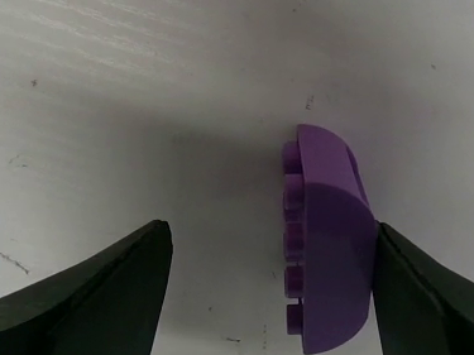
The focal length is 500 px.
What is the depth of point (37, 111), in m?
0.138
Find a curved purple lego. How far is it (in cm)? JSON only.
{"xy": [330, 231], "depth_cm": 12.6}
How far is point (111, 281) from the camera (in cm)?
10.1
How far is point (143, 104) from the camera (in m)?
0.138
